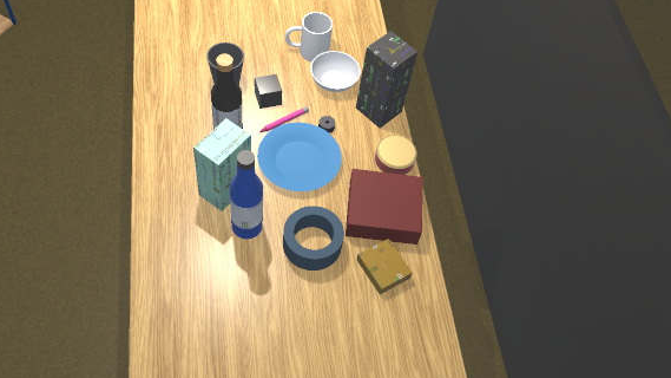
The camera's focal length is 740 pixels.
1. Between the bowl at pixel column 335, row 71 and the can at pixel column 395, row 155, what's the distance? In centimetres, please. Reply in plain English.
I'd say 28 centimetres.
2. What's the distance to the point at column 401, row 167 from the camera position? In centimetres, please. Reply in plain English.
150 centimetres, roughly.
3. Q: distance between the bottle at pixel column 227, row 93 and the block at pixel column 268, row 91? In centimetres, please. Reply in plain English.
~17 centimetres
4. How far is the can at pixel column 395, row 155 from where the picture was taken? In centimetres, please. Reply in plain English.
That's 152 centimetres.
